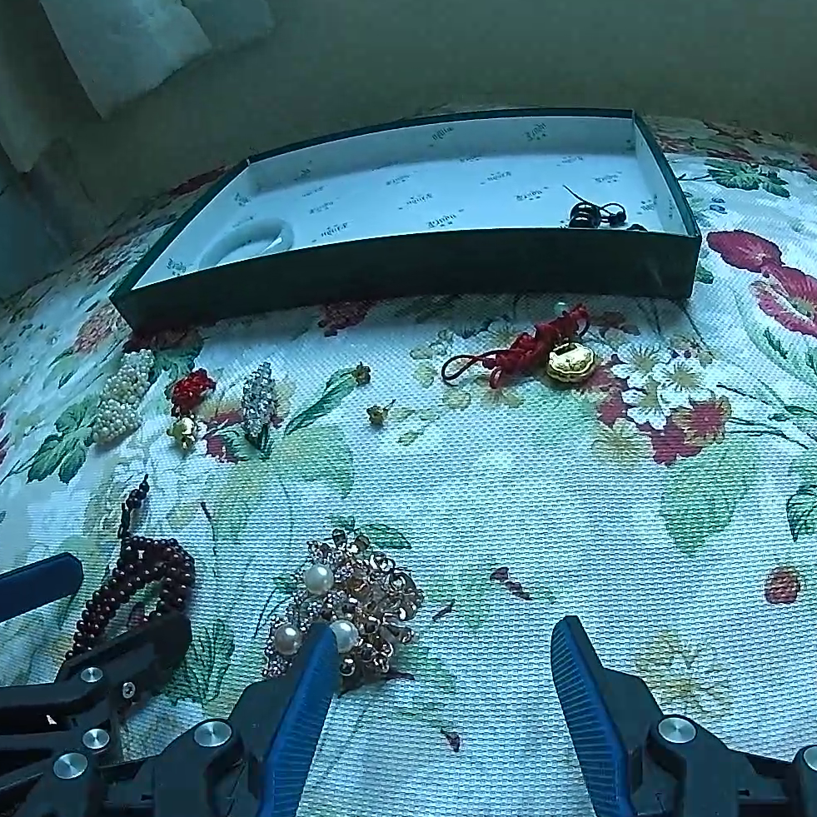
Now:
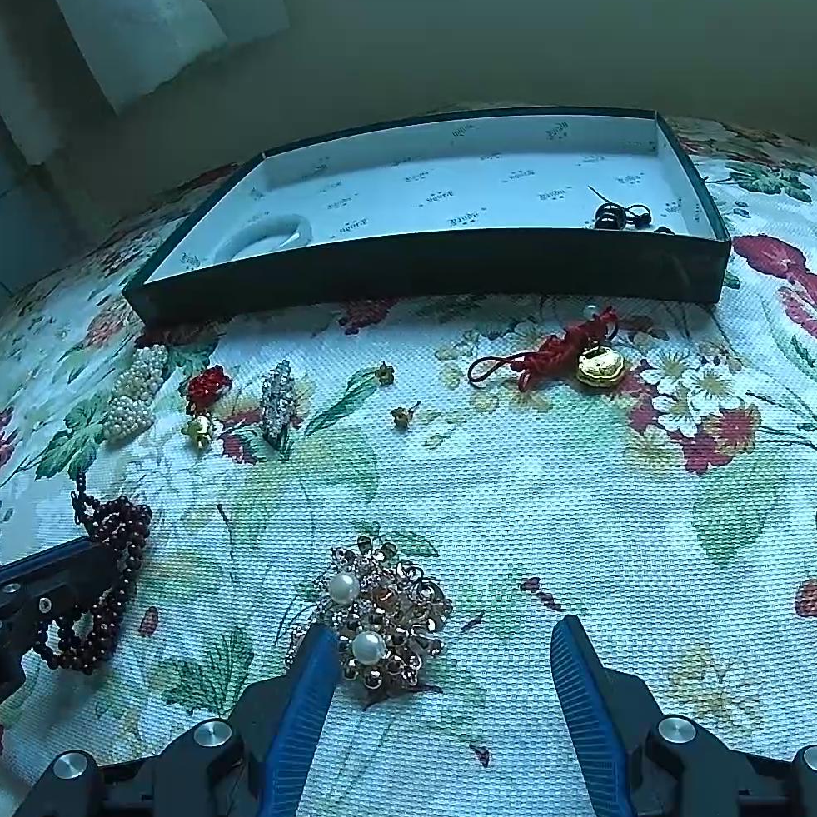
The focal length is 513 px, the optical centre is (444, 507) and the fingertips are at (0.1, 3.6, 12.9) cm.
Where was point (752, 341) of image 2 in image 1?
[724, 335]
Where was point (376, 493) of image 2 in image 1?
[351, 488]
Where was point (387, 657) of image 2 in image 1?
[360, 645]
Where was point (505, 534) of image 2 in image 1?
[475, 526]
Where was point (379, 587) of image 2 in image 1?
[353, 578]
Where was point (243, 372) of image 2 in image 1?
[226, 375]
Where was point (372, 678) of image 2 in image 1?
[346, 665]
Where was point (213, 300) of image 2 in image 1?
[198, 305]
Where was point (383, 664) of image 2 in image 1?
[356, 651]
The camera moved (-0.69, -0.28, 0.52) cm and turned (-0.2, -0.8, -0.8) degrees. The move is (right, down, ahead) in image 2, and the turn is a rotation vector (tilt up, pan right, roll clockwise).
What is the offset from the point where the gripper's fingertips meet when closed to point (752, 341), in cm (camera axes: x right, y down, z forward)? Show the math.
Match in image 1: (724, 335)
Lens distortion: too large to triangulate
Depth ≈ 18.3 cm
Right of the camera ≈ 13.2 cm
Down from the camera ≈ -7.1 cm
Offset = (right, down, depth) − fingertips = (13.2, -7.1, 18.3) − (0.1, 3.6, 12.9) = (13.1, -10.7, 5.4) cm
Would the fingertips close on that exact spot? no
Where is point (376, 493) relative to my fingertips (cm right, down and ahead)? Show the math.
Match in image 1: (351, 488)
Lens distortion: small
Without the rotation = (351, 488) rotated by (0.2, 0.8, 0.8) degrees = (359, 485)
Disparity in x = 359 − 376 = -17 px
Pixels from centre = 359 − 444 = -85 px
Depth = (focal length × move right − pixels from centre × move ahead) / disparity = (513 × (-0.69) − (-85) × 0.52) / (-17) = (-353.97 − (-44.2)) / (-17) = -309.77 / (-17) = 18.2 cm
Right of the camera = (x − centre x) × depth / focal length = (376 − 444) × 18.2 / 513 = -2.4 cm
Down from the camera = (y − centre y) × depth / focal length = (493 − 507) × 18.2 / 513 = -0.5 cm
Offset = (right, down, depth) − fingertips = (-2.4, -0.5, 18.2) − (0.1, 3.6, 12.9) = (-2.5, -4.1, 5.3) cm
Would the fingertips close on that exact spot? no
